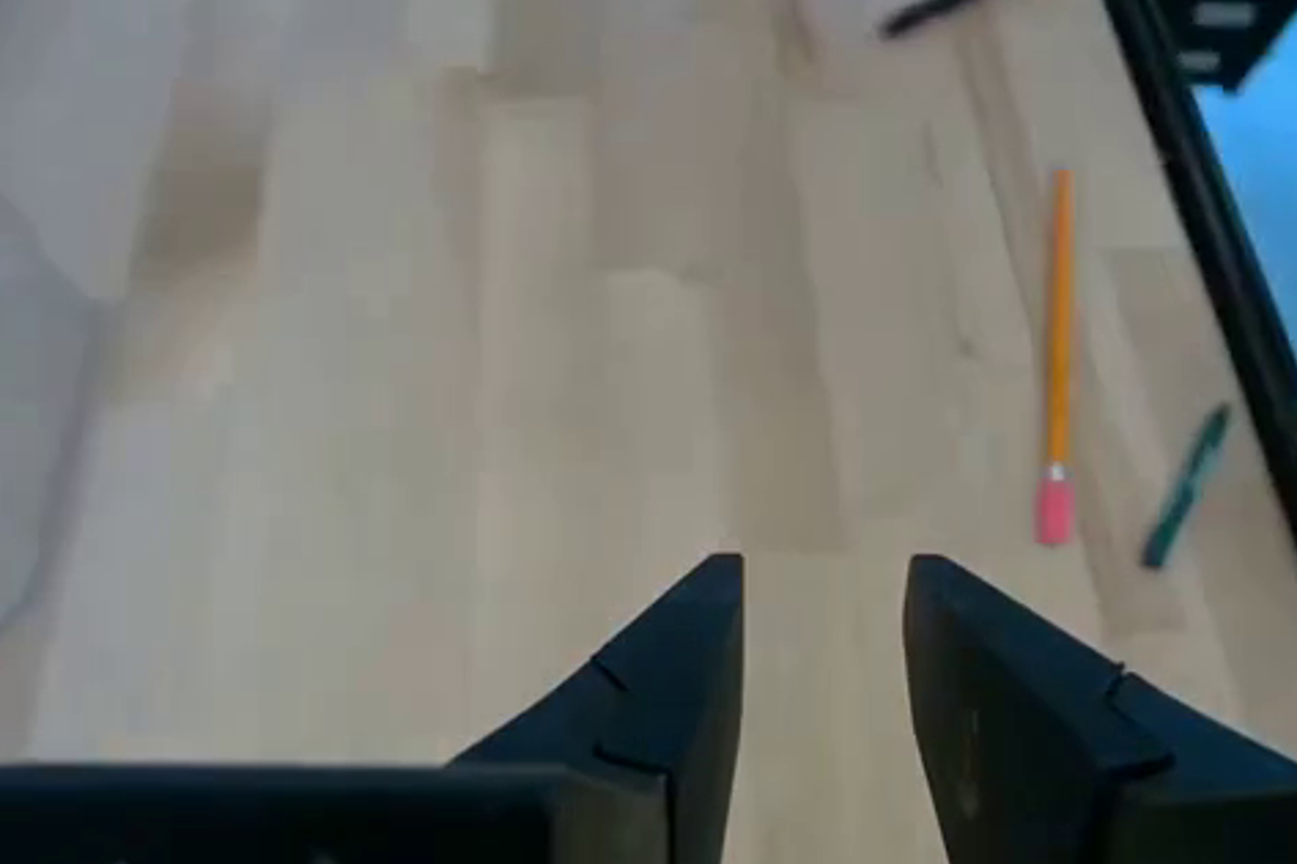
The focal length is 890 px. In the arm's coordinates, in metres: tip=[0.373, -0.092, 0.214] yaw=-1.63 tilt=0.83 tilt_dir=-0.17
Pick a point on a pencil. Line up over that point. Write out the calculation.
Pencil: pixel (1054, 484)
Spot straight below the gripper: (706, 797)
Gap right in the image: about 0.139 m
Gap up in the image: about 0.118 m
Image right, in the arm's axes = (cos(yaw), sin(yaw)) = (cos(-1.63), sin(-1.63)) = (-0.059, -0.998)
Image up, in the arm's axes = (-sin(yaw), cos(yaw)) = (0.998, -0.059)
Move = gap right * image right + gap up * image up = 0.139 * (-0.059, -0.998) + 0.118 * (0.998, -0.059) = (0.110, -0.146) m
Goal = tip + move = (0.373, -0.092) + (0.110, -0.146) = (0.483, -0.238) m
Distance to move = sqrt(0.110^2 + (-0.146)^2) = 0.183 m
Lined up before moving (within 0.02 m)? 0.183 >= 0.02, so no
